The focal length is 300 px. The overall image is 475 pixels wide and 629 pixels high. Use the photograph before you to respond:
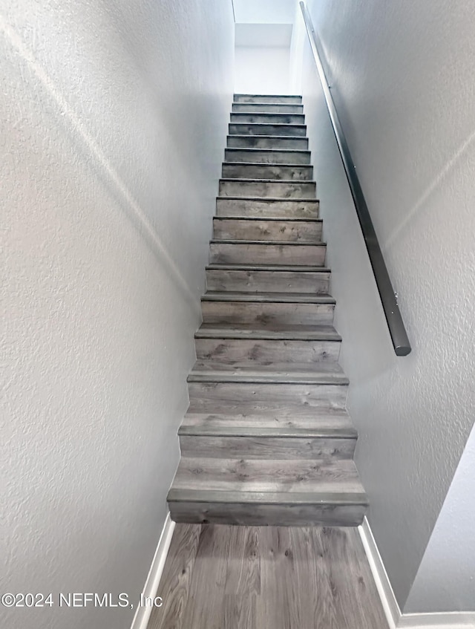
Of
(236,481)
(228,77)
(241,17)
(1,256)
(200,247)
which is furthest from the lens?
(241,17)

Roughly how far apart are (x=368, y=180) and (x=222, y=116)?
75.8 inches

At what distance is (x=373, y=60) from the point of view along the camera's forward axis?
1207 mm

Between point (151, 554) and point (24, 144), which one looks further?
point (151, 554)

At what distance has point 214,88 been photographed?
86.1 inches

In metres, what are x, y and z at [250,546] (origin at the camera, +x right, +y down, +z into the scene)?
(0.05, 0.91, 1.17)

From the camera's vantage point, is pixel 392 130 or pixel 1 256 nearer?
pixel 1 256

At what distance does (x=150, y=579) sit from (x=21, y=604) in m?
0.68

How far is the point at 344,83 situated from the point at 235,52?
415 centimetres

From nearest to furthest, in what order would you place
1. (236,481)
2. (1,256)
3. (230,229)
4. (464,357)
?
(1,256) < (464,357) < (236,481) < (230,229)

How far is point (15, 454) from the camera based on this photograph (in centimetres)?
45

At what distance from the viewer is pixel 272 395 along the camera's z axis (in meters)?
1.48

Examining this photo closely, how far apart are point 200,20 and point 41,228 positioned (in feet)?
5.95

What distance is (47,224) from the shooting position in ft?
1.64

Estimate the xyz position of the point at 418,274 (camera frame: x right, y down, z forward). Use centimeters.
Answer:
(53, -12, 87)

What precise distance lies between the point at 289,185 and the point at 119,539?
2.48 m

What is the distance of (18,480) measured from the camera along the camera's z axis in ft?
1.51

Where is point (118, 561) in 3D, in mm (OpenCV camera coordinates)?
(-316, 655, 787)

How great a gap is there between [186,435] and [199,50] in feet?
6.55

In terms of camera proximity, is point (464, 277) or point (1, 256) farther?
point (464, 277)

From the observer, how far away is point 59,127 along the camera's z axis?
52 centimetres

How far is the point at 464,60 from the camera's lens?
2.24 ft

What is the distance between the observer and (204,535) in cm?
121
